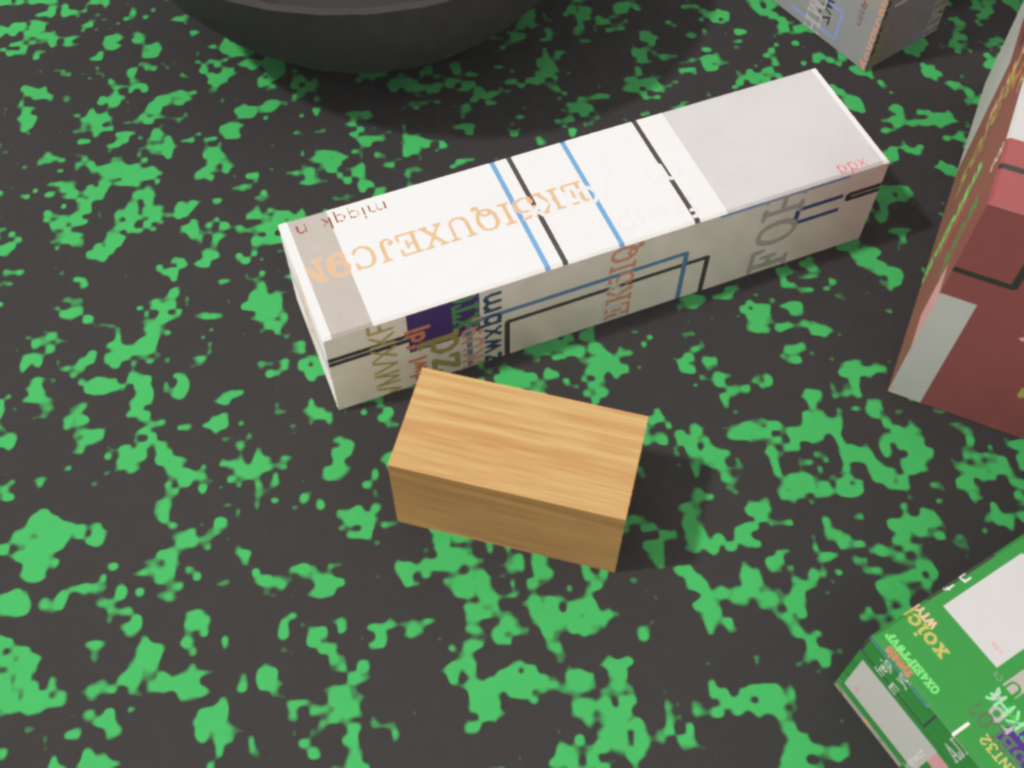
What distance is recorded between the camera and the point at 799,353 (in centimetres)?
34.9

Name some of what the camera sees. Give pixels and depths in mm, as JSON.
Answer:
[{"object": "block", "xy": [516, 468], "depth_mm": 290}]

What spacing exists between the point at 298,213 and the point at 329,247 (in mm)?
61

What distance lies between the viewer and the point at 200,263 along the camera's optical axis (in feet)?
1.203

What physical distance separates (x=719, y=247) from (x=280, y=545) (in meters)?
0.157

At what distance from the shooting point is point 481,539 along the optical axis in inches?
12.33

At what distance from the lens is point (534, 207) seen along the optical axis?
0.332 metres

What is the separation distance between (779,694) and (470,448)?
10.2 centimetres

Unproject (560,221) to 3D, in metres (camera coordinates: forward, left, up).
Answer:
(0.329, -0.014, 0.047)

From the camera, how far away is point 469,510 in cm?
30.0

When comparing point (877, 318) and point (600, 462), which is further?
point (877, 318)

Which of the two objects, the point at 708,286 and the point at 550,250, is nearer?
the point at 550,250

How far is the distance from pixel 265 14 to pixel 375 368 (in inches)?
4.50

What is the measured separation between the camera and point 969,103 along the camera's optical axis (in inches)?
16.09

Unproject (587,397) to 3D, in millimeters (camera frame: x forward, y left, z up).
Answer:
(340, -23, -4)

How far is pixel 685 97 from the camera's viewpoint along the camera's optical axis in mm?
409

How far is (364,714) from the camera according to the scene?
0.945 ft

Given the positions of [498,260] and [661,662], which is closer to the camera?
[661,662]
